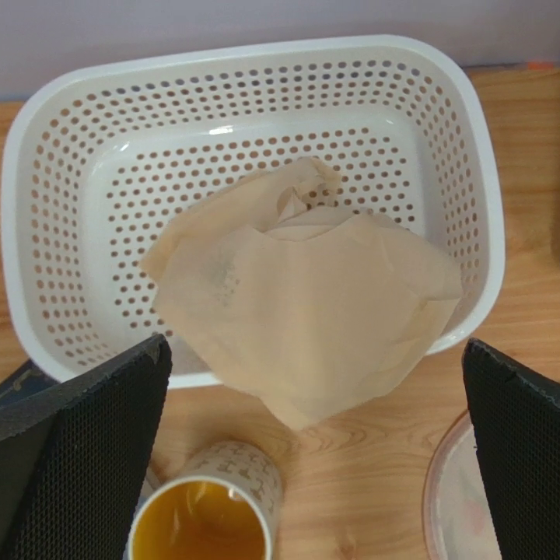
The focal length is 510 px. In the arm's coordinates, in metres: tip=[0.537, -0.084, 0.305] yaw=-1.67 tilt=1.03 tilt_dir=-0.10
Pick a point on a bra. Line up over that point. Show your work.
Bra: at (310, 298)
Going straight down, the gripper lands at: (317, 356)
Gap right in the picture ≈ -0.005 m
Gap up in the picture ≈ 0.038 m
Picture right, in the arm's axes = (cos(yaw), sin(yaw)) = (cos(-1.67), sin(-1.67)) = (-0.099, -0.995)
Picture up, in the arm's axes = (-sin(yaw), cos(yaw)) = (0.995, -0.099)
Move = gap right · picture right + gap up · picture up = -0.005 · (-0.099, -0.995) + 0.038 · (0.995, -0.099) = (0.038, 0.001) m
New position = tip + move = (0.537, -0.084) + (0.038, 0.001) = (0.575, -0.083) m
Distance to move = √(0.038² + 0.001²) = 0.038 m
Lined up before moving (within 0.02 m)? 0.038 ≥ 0.02, so no
